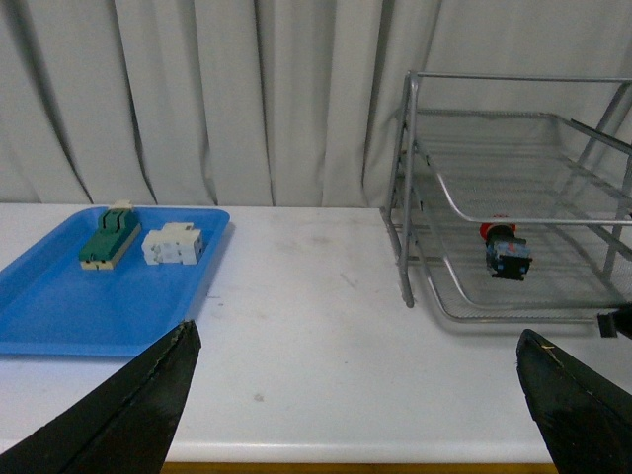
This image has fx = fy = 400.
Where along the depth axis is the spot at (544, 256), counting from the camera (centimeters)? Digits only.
61

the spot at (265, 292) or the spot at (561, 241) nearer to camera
spot at (265, 292)

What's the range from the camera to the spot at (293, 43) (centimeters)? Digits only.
58

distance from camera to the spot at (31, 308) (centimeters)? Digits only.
49

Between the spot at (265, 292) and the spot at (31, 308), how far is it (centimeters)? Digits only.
29

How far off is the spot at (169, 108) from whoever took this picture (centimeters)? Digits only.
63

